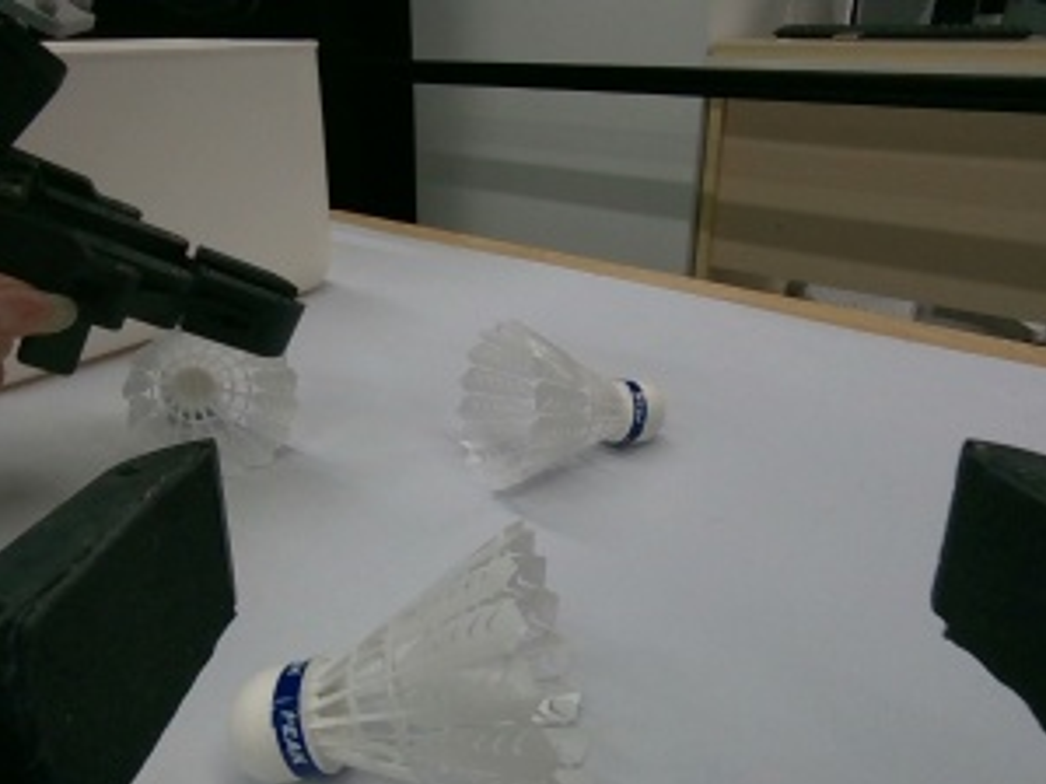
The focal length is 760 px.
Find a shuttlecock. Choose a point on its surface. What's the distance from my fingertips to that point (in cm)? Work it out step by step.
Where the fingertips would meet: pixel (572, 463), depth ≈ 11.2 cm
Shuttlecock: pixel (543, 411), depth ≈ 26.6 cm
Forward = object depth - fingertip depth = 26.6 - 11.2 = 15.4 cm
Right of the fingertips ≈ 0.2 cm
Down from the fingertips ≈ -0.9 cm
Straight-line distance = √(forward² + right² + down²) = √(15.4² + 0.2² + (-0.9)²) = 15.4 cm
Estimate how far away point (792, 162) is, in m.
1.39
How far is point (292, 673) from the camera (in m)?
0.17
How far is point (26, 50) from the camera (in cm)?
22.2
